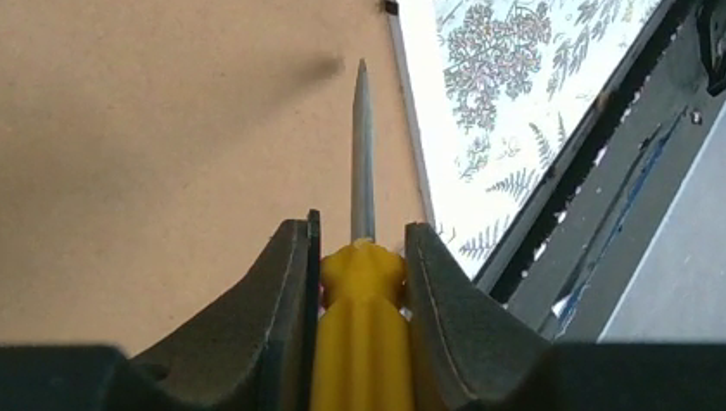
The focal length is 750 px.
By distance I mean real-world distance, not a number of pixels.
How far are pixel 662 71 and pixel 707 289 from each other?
0.287 meters

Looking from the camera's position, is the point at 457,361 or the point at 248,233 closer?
the point at 457,361

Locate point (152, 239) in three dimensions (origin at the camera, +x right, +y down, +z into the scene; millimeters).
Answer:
(-53, 8, 191)

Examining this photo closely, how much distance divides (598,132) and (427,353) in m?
0.369

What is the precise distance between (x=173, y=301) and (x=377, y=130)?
0.086 m

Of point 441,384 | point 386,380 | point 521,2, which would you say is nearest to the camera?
point 441,384

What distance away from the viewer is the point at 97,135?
0.171 metres

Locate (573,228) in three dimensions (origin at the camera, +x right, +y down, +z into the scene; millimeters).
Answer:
(120, 13, 426)

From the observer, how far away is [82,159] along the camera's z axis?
17.0 cm

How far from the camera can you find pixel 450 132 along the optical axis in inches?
12.29

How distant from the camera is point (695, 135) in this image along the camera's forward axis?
1.767 ft

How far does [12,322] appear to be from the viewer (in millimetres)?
169

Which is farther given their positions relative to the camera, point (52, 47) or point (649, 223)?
point (649, 223)

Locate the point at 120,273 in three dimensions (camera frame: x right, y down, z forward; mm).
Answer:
(-60, 16, 186)

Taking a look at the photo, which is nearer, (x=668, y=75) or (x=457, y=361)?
(x=457, y=361)

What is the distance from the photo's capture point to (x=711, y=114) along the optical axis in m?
0.555

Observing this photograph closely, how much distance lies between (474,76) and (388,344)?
231 mm

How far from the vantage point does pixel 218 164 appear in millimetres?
200

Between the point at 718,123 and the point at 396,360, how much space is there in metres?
0.554

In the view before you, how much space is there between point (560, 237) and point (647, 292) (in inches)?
6.60

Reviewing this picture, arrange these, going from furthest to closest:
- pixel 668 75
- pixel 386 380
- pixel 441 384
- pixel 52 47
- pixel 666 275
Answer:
pixel 666 275 → pixel 668 75 → pixel 52 47 → pixel 386 380 → pixel 441 384

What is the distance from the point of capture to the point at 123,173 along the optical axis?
0.588 ft

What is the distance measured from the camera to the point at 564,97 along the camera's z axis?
1.250 ft
